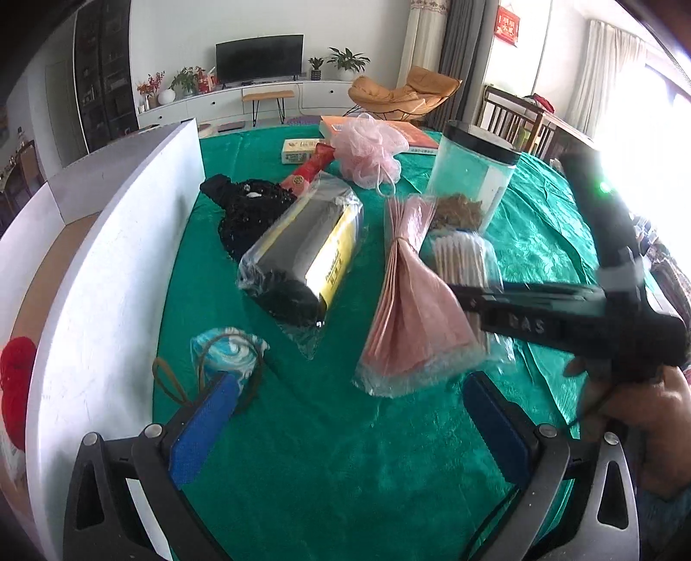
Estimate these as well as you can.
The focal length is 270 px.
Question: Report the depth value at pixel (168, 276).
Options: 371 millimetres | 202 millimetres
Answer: 202 millimetres

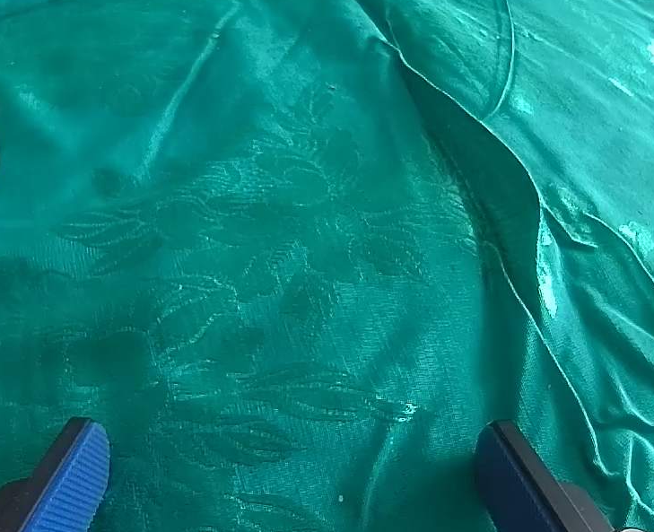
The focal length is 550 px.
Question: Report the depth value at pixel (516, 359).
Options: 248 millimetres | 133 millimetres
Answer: 133 millimetres

